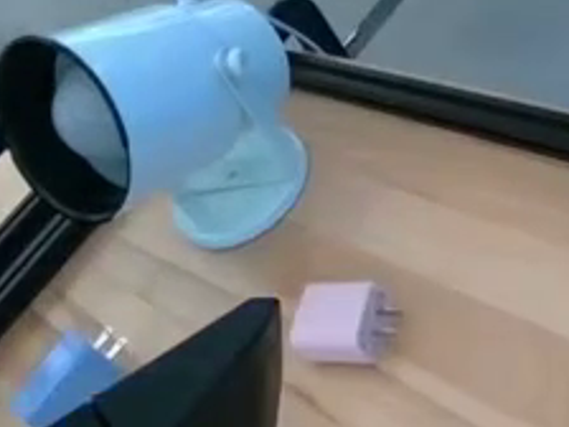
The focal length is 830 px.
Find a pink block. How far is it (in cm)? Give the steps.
Pixel: (341, 321)
Opposite edges: (344, 283), (344, 364)
Size in pixels = 364 - 283 = 81 px
Physical size ≈ 4.4 cm
Distance = focal length * physical size / size in pixels = 830 * 4.4 / 81 = 45.1 cm
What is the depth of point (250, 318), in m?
0.098
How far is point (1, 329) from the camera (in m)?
0.593
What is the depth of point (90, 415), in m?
0.073
